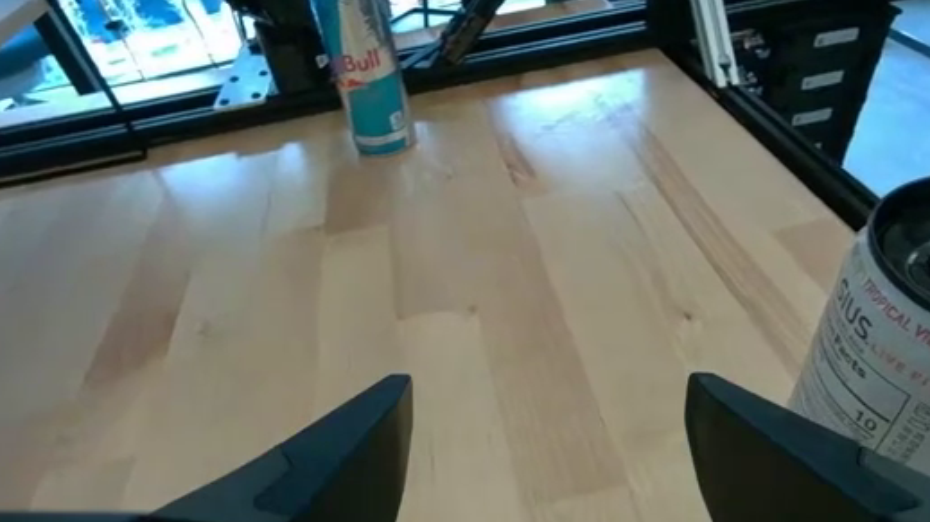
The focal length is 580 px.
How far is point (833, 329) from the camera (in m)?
0.134
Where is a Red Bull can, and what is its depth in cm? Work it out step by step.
Pixel: (363, 61)
Edge pixels: (332, 68), (394, 49)
Apparent span = √((394 - 332)² + (68 - 49)²) = 65 px
Actual span ≈ 4.8 cm
Distance from the camera = focal length × actual span / apparent span = 580 × 4.8 / 65 = 42.8 cm
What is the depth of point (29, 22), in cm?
41.3
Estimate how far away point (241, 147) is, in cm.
52.2
